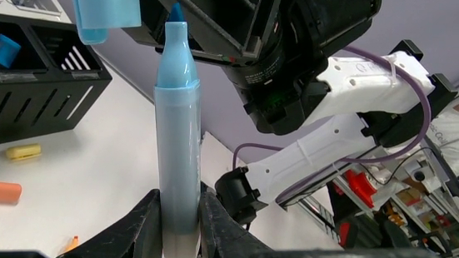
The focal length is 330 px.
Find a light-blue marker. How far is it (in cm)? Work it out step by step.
Position in the image: (177, 93)
Endpoints: (157, 139), (200, 138)
Size in the image = sqrt((200 - 157)**2 + (139 - 138)**2) = 43 px
True size ~ 1.6 cm
Distance = focal length * true size / size in the image = 330 * 1.6 / 43 = 12.3 cm
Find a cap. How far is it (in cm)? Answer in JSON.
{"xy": [4, 50], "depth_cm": 38.8}
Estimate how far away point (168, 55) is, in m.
0.111
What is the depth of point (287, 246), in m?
0.827
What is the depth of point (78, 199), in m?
0.481
